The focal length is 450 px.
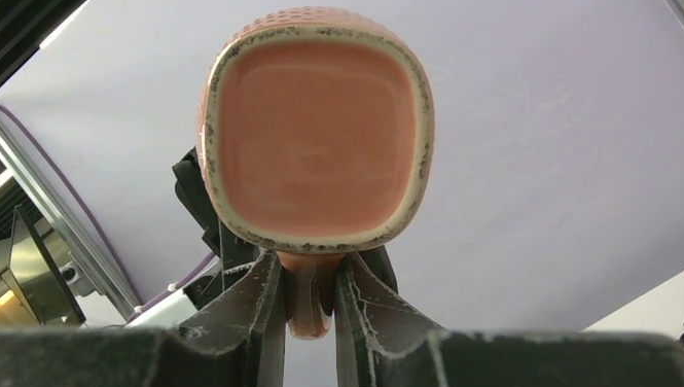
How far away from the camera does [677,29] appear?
0.691 m

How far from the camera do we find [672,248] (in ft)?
2.421

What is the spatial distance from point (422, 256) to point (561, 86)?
0.346 m

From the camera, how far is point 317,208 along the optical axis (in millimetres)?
102

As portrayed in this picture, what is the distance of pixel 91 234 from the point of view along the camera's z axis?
2.585 ft

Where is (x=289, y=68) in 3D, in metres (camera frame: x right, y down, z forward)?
(-0.011, -0.026, 0.094)

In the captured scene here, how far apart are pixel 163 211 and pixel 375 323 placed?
30.57 inches

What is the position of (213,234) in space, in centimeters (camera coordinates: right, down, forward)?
(-10.0, 3.2, 34.1)

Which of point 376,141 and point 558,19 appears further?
point 558,19

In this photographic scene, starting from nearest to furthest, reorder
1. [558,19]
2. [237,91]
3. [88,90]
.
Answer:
1. [237,91]
2. [558,19]
3. [88,90]

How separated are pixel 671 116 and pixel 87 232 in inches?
39.04

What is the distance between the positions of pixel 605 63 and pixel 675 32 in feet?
0.337

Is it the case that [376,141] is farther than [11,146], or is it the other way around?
[11,146]

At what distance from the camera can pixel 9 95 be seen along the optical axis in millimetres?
770

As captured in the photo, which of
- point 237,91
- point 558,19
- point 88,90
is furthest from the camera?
point 88,90

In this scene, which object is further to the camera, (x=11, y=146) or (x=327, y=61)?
(x=11, y=146)

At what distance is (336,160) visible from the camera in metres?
0.099

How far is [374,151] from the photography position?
9.9 cm

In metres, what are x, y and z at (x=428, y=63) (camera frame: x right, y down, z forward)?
(0.136, -0.208, 0.719)

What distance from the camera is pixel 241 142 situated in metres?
0.096

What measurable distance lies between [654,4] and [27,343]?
34.16 inches

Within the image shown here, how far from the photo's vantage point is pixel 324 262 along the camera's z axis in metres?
0.117

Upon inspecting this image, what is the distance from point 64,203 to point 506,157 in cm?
77.7
